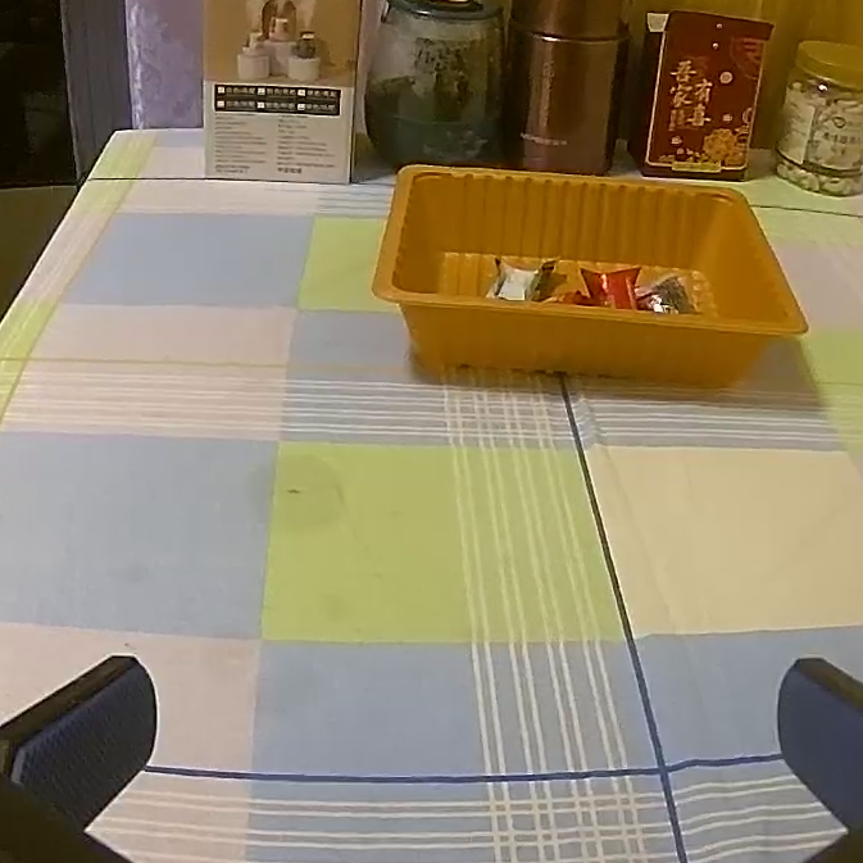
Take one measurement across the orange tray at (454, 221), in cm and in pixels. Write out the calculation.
Real size ≈ 27.5 cm
Edge pixels: (378, 263), (790, 289)
Size in pixels = √((790 − 378)² + (289 − 263)²) = 413 px
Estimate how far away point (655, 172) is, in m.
0.899
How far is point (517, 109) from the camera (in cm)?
86.3
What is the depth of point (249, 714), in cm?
40.2
